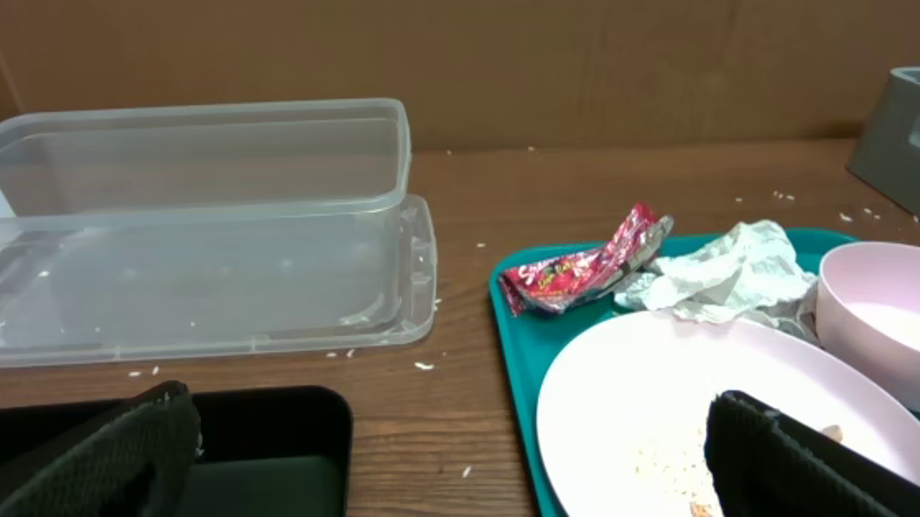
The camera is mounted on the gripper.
- For someone behind the camera facing the same way, is the bowl at <897, 313> on their right-hand side?
[A] yes [B] no
- A
- If the red snack wrapper slid straight toward the gripper, which way would it move across this image, left or right?
[A] left [B] right
- A
